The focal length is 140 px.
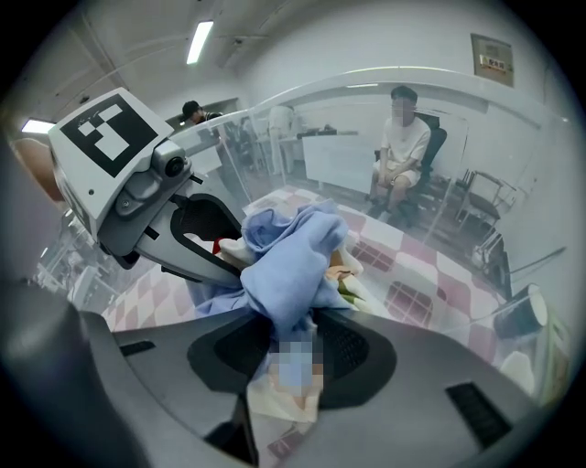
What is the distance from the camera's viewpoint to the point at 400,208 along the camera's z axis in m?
0.198

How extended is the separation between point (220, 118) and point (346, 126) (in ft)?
1.072

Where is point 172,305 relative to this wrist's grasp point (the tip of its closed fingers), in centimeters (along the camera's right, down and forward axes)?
(-26.6, 10.2, 13.2)

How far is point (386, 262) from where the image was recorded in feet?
0.737

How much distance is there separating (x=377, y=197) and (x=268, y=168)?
1.101ft

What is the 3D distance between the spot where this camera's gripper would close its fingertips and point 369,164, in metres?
0.223

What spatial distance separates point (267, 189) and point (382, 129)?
394 mm

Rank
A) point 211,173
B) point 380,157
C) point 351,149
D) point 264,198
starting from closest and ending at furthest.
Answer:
point 380,157
point 351,149
point 211,173
point 264,198

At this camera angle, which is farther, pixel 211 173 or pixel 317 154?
pixel 211 173

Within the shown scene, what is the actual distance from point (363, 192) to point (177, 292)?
456mm

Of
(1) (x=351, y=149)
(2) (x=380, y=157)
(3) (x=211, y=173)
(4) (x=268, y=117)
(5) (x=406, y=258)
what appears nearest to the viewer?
(2) (x=380, y=157)

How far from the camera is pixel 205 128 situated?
0.267m

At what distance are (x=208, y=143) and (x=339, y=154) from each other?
12.98 inches

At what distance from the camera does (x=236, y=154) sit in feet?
1.145

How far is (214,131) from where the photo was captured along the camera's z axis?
0.283 m

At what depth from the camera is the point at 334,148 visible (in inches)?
8.34

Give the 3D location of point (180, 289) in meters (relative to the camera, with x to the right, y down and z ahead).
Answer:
(-0.267, 0.123, 0.269)

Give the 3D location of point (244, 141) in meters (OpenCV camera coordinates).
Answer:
(-0.135, -0.279, 0.339)

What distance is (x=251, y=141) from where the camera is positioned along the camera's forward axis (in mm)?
348

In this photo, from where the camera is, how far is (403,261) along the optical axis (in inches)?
8.52

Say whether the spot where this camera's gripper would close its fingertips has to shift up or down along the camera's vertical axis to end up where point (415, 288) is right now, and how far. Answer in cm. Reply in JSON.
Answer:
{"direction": "down", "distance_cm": 3.1}

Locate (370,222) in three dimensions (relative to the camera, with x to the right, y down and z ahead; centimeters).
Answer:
(18.2, -3.6, 29.7)

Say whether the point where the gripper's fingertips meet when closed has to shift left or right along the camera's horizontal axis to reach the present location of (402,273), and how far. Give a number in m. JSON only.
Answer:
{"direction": "right", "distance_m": 0.201}

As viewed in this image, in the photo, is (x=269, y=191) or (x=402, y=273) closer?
(x=402, y=273)

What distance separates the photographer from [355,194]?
0.244 metres

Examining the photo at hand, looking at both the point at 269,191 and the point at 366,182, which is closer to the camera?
the point at 366,182

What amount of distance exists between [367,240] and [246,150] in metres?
0.402
